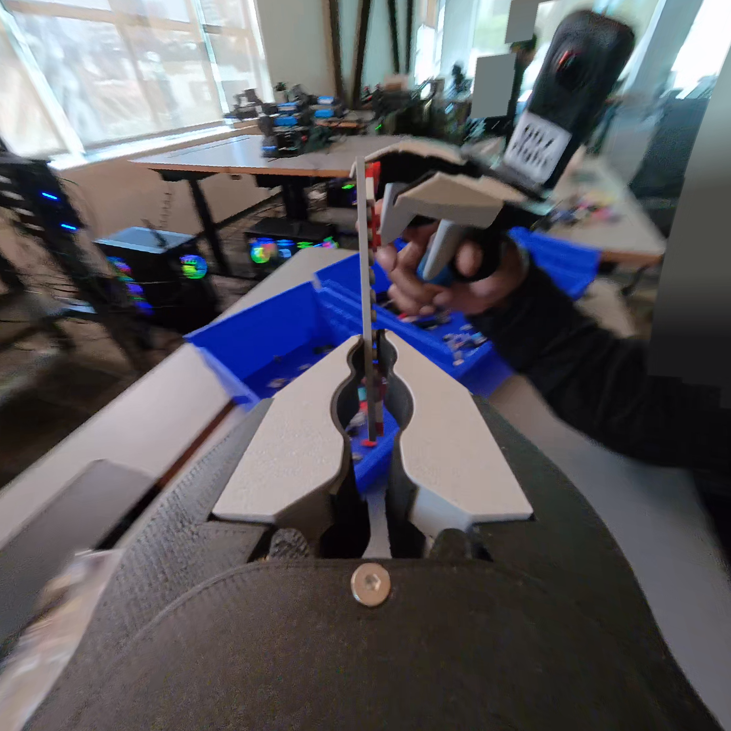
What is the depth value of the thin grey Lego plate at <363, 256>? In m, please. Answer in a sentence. Measured from the camera, the thin grey Lego plate at <363, 256> is 0.128 m away.
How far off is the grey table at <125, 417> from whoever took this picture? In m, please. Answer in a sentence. The grey table at <125, 417> appears at a camera distance of 0.462 m.
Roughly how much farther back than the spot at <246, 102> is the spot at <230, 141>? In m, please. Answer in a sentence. Along the viewing axis, the spot at <230, 141> lies beyond the spot at <246, 102> by 0.683 m.
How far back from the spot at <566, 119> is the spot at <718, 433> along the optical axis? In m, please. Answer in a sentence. The extra depth of the spot at <718, 433> over the spot at <566, 119> is 0.067 m.
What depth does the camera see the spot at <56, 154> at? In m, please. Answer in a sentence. Measured from the camera, the spot at <56, 154> is 2.071 m away.
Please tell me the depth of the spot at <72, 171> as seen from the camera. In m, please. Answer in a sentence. By my estimate, the spot at <72, 171> is 2.101 m from the camera.
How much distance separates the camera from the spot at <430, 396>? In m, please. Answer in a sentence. Along the camera's viewing axis, the spot at <430, 396> is 0.095 m out.
